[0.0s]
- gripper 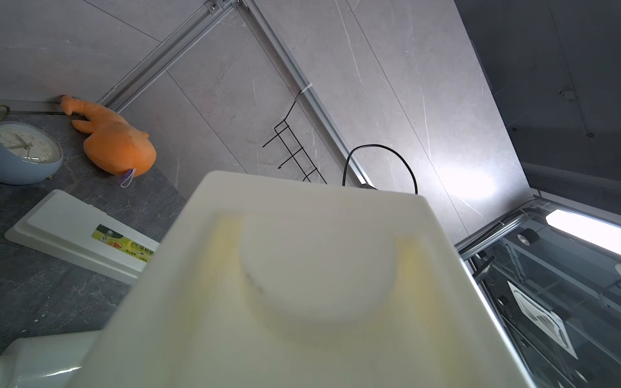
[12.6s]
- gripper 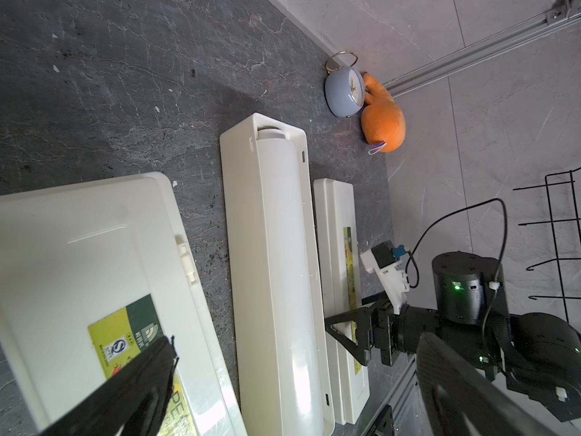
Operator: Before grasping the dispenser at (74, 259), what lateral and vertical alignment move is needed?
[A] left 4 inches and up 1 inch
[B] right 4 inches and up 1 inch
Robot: [A]
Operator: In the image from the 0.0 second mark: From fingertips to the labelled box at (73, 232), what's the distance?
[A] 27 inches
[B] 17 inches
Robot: [B]
